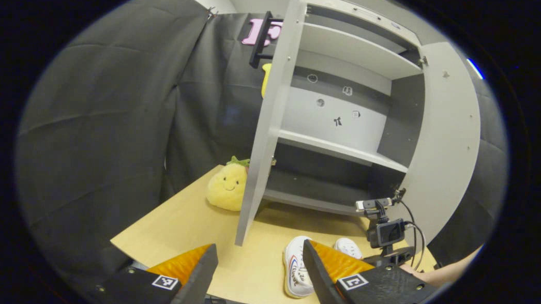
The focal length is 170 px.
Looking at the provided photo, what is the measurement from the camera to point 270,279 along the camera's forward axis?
26.8cm

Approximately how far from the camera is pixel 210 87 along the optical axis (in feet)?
2.427

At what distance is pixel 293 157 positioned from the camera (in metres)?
0.700

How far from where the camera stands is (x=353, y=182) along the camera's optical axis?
2.279 feet

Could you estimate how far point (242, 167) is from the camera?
53.1 centimetres

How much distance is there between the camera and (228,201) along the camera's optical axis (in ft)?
1.601

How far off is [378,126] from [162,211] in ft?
3.058

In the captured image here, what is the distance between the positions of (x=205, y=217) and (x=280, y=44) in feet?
1.720

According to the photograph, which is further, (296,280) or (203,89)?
(203,89)

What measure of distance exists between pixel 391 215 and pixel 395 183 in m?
0.127

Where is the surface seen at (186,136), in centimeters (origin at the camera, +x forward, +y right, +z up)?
(81.0, -44.8, 10.1)

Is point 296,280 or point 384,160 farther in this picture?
point 384,160

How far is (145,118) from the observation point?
2.216 feet

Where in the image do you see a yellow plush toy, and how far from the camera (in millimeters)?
(226, 186), 486 millimeters

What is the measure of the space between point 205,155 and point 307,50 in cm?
77.8

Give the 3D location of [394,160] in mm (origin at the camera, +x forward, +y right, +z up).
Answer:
(499, 476, -23)

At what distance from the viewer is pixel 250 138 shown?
31.43 inches

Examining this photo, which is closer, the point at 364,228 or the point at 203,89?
the point at 364,228
